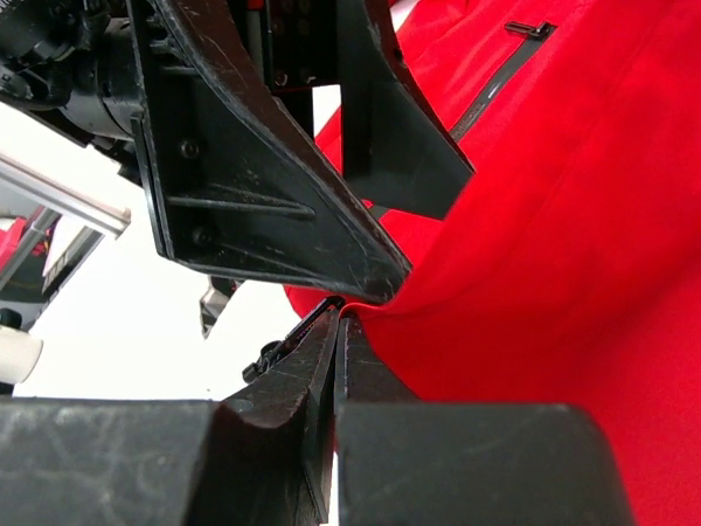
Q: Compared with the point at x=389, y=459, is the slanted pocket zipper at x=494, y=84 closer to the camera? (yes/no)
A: No
